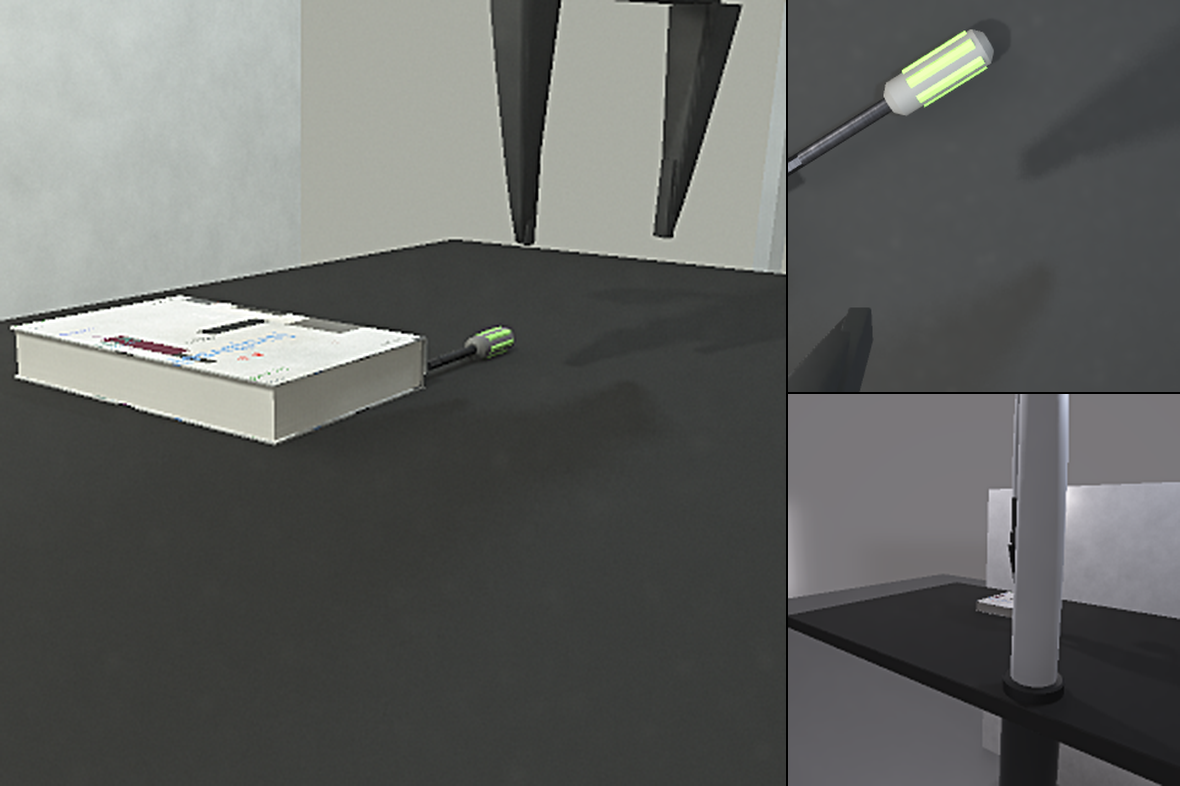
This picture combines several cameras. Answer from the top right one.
Camera distance of the surface at 788,369?

23.3 cm

Work out how far the screwdriver @ 907,92 is from the camera's viewpoint.

19.4 cm

What is the depth value of the surface at 969,304?

23.0 cm

Say the depth of the surface at 808,188.

21.5 cm

In three-dimensional space, how far apart are the surface at 1002,80 and the screwdriver @ 907,92?

3.6 cm

Can you tell how far the surface at 1091,117 is from the camera?

21.4 cm

What's the distance from my viewpoint to the surface at 1002,80?

20.9 cm

How far away from the viewer does the surface at 1146,353 sit?

23.9 cm

